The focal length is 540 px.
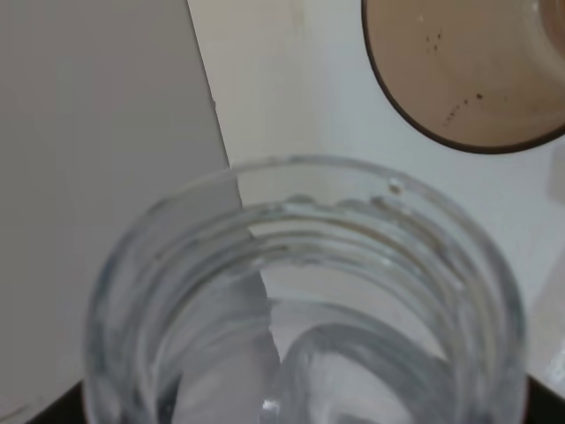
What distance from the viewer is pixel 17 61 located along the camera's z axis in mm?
318

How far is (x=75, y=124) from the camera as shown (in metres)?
0.339

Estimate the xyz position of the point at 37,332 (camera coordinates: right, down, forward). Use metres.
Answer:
(-0.148, 0.076, 0.330)

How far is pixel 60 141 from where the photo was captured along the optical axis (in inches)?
13.14

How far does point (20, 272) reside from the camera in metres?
0.321

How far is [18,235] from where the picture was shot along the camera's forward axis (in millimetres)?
320

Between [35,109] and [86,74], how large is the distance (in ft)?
0.126

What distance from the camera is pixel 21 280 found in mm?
322

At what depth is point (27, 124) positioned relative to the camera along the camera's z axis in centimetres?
32.2

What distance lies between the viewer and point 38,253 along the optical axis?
1.071 feet

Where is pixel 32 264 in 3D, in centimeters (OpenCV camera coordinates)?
(-14.9, 3.4, 32.5)

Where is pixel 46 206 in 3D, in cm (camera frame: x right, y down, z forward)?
(-14.3, -0.1, 32.9)

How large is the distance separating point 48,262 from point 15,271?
0.062ft

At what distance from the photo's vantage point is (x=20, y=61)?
31.9cm
